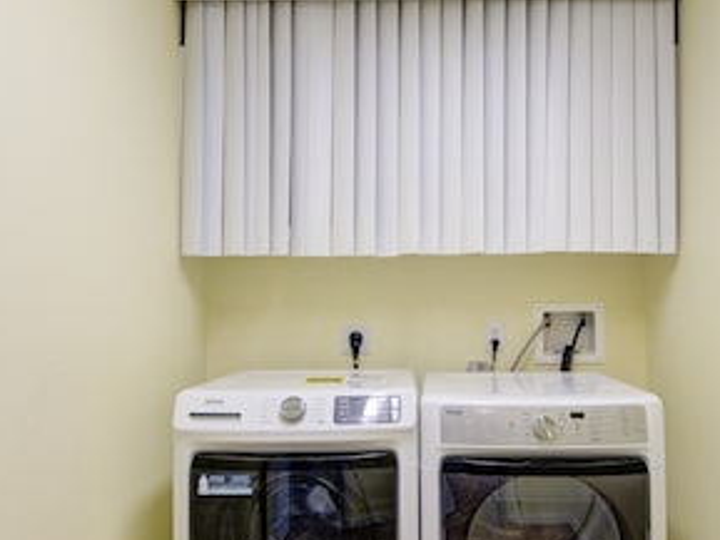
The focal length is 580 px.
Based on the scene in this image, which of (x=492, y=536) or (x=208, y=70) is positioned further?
(x=208, y=70)

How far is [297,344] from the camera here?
239cm

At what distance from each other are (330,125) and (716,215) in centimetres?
134

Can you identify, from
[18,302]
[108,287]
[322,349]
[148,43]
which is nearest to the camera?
[18,302]

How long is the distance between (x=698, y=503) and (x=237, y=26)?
90.1 inches

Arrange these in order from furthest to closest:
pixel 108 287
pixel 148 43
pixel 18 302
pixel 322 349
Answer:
pixel 322 349, pixel 148 43, pixel 108 287, pixel 18 302

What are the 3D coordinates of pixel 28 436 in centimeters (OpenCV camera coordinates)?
(-69, 36, 131)

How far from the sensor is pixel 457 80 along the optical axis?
2.12 metres

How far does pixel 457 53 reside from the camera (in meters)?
2.13

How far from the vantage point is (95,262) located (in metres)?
1.60

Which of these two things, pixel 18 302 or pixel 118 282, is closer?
pixel 18 302

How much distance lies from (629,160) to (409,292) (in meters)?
0.96

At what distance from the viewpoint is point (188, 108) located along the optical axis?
220 cm

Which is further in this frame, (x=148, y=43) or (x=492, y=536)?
(x=148, y=43)

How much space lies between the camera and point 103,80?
1.68 m

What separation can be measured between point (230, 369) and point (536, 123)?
1526 mm

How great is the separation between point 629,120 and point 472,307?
0.91 m

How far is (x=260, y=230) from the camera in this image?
2.17 meters

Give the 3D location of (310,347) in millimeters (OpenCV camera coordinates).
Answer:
(-180, 323, 2380)

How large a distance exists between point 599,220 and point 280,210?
116 centimetres

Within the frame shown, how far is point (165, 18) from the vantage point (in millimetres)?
2124

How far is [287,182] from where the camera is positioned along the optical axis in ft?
7.12

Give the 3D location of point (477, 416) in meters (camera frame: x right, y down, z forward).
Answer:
(0.33, 0.40, 1.53)
